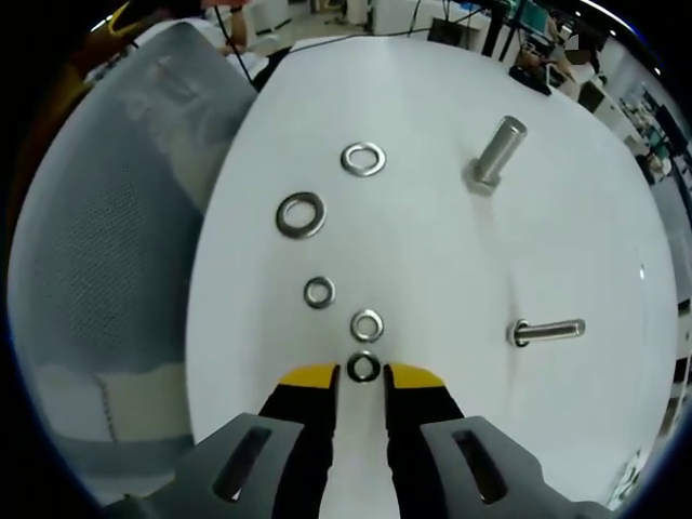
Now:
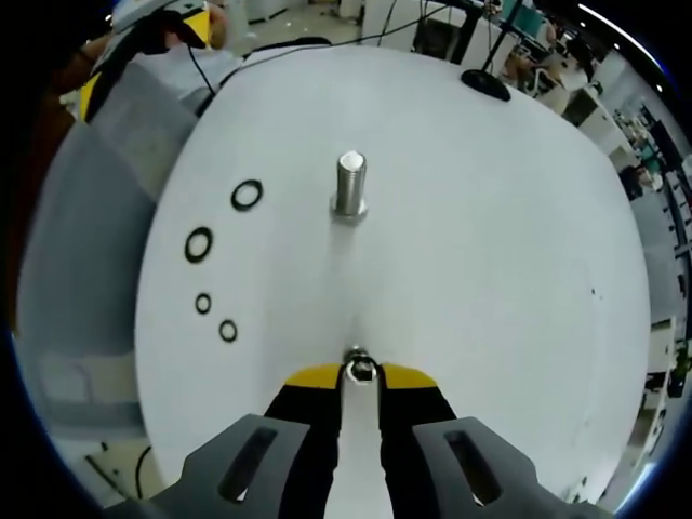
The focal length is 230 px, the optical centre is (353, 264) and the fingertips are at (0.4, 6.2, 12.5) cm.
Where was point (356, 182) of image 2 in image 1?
[510, 147]
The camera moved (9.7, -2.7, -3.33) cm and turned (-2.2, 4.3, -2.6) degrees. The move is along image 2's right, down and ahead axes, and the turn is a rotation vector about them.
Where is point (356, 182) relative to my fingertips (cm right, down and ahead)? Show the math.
In image 1: (510, 147)
Lens distortion: too large to triangulate
Estimated depth ~ 14.2 cm
Right of the camera ~ 0.2 cm
Down from the camera ~ -5.3 cm
From the fingertips = (right, down, depth) - fingertips = (0.2, -5.3, 14.2) - (0.4, 6.2, 12.5) = (-0.2, -11.5, 1.7) cm
If I closed now, would that point be between the fingertips? no
